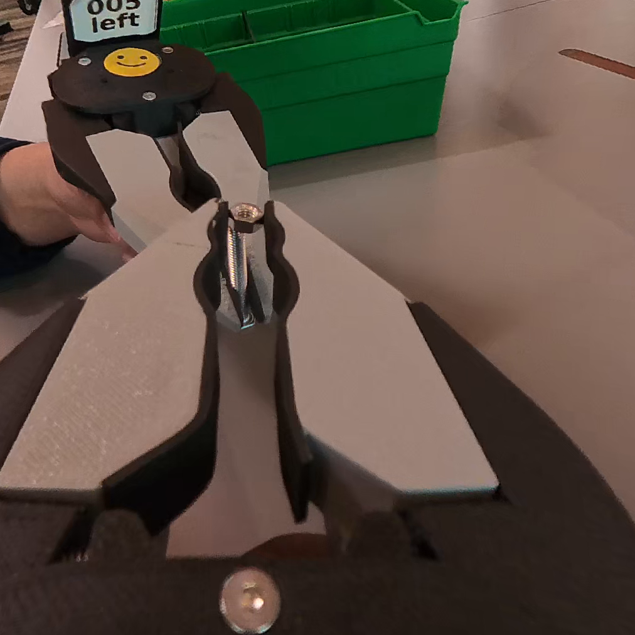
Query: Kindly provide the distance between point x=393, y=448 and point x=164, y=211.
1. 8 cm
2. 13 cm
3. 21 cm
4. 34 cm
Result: 2
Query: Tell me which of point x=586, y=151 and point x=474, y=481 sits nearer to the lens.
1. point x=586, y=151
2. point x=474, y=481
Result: 2
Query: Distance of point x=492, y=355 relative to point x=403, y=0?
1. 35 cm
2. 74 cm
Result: 1
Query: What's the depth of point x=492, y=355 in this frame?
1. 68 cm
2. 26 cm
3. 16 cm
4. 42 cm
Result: 2
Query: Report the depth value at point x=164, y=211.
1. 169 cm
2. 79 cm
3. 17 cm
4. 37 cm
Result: 3
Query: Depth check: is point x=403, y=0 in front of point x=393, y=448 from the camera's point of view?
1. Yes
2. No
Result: 2
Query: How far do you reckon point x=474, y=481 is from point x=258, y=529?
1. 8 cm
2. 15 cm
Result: 2
